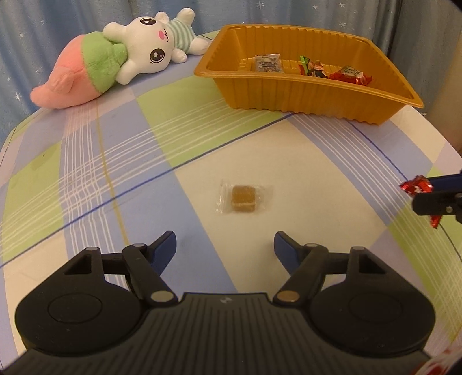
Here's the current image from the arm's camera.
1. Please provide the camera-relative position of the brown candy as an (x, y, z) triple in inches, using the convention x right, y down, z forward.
(0.6, 0.4, 7.3)
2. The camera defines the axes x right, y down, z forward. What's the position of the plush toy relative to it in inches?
(-7.4, -8.3, 11.5)
